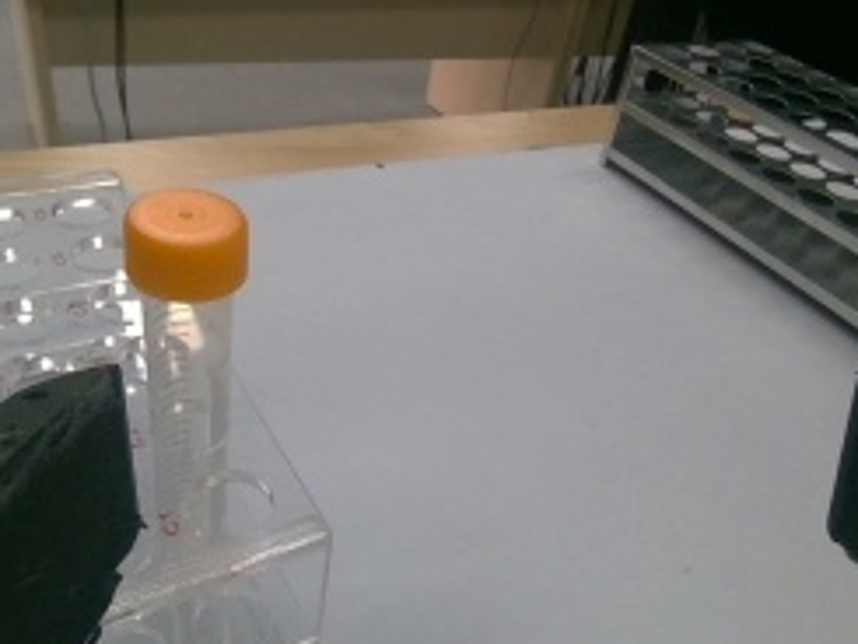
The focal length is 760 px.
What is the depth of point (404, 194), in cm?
41.2
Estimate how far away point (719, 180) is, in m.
0.419
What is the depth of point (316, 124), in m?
2.139
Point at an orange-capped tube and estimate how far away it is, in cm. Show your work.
Pixel: (183, 222)
Edges: (185, 190), (185, 544)
Apparent size = 544 − 190 = 354 px
Real size ≈ 6.4 cm
Distance from the camera = focal length × real size / apparent size = 760 × 6.4 / 354 = 13.7 cm
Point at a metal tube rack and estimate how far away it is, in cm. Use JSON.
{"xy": [796, 162], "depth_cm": 39.6}
